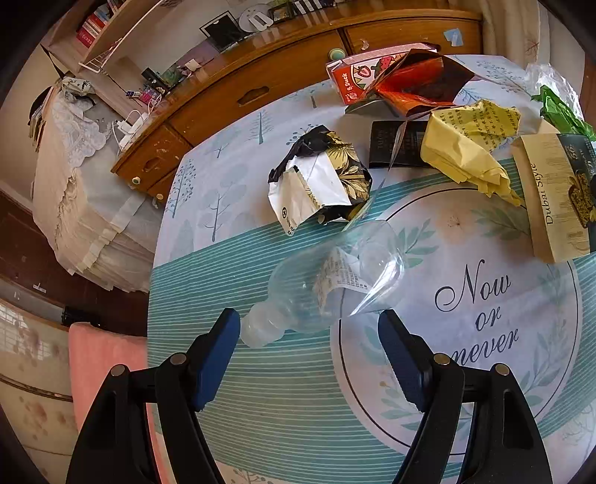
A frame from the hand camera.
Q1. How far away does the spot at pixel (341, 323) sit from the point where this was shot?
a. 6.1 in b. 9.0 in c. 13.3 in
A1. a. 6.1 in

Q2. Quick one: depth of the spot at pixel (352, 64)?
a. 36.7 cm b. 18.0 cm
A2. b. 18.0 cm

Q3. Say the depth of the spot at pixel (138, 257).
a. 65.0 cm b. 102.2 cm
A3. b. 102.2 cm

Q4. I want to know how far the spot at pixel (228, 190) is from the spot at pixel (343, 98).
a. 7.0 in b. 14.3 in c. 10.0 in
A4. a. 7.0 in

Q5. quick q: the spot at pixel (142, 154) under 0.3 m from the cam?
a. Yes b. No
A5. b. No

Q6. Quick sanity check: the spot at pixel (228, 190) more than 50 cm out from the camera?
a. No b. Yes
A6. a. No

